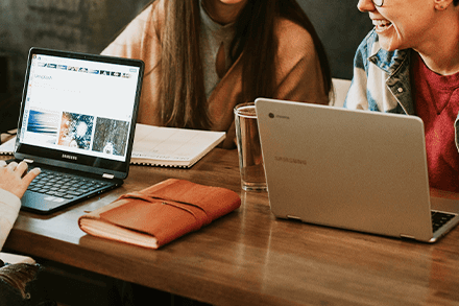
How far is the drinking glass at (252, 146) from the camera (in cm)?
161.2
